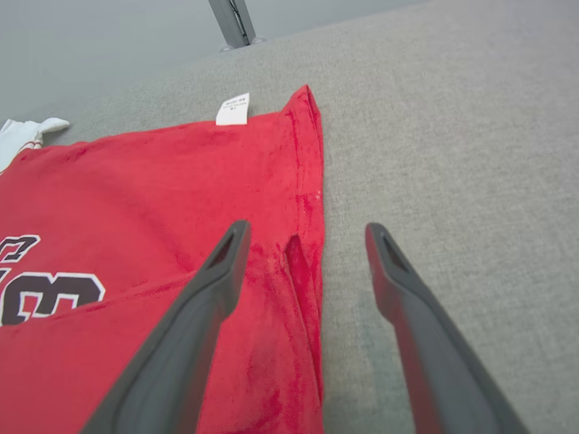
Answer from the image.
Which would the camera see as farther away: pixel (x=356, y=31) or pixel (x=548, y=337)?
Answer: pixel (x=356, y=31)
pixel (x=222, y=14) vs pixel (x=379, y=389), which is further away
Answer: pixel (x=222, y=14)
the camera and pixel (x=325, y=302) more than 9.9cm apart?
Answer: yes
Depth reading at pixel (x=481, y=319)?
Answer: approx. 13.1cm
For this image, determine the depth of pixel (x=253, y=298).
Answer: approx. 15.8cm
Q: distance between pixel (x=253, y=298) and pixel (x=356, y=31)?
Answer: approx. 28.6cm
